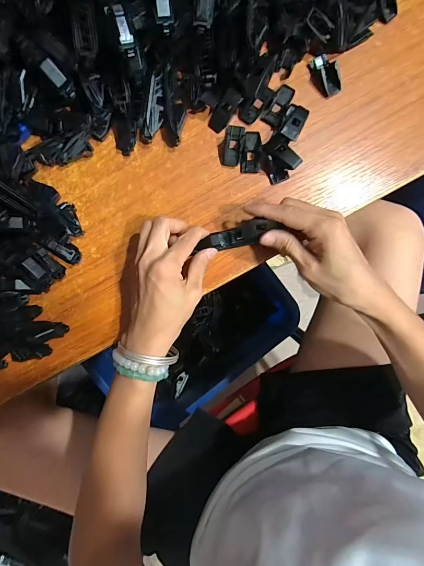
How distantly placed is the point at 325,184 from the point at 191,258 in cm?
16.2

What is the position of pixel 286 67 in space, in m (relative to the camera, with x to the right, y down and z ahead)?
(0.076, -0.222, 0.329)

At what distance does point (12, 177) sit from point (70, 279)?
0.109 m

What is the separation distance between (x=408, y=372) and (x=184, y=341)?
49.0 centimetres

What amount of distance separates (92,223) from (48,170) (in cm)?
7.2

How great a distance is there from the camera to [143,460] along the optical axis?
305 millimetres

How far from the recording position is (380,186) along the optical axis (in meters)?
0.337

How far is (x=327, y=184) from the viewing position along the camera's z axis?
33.7 centimetres

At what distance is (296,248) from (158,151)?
0.176 metres

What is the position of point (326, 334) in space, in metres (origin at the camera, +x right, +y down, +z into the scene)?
(0.155, 0.070, 0.438)

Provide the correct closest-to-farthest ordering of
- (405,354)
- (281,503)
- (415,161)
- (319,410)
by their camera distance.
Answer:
(281,503) → (405,354) → (415,161) → (319,410)

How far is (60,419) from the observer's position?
40.2 cm

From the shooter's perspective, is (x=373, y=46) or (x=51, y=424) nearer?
(x=373, y=46)

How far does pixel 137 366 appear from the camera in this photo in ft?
0.910

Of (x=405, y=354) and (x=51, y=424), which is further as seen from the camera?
(x=51, y=424)

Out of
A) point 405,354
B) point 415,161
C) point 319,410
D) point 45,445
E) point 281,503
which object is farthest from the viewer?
point 319,410

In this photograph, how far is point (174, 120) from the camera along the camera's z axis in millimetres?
311

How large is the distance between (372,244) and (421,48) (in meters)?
0.202

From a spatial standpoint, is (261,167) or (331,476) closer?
(331,476)

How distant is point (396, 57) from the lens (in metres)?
0.334

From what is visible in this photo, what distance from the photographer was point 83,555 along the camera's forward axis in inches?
10.02

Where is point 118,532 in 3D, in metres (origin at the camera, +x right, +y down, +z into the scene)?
(-0.081, 0.215, 0.266)

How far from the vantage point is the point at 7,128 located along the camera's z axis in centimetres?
28.2
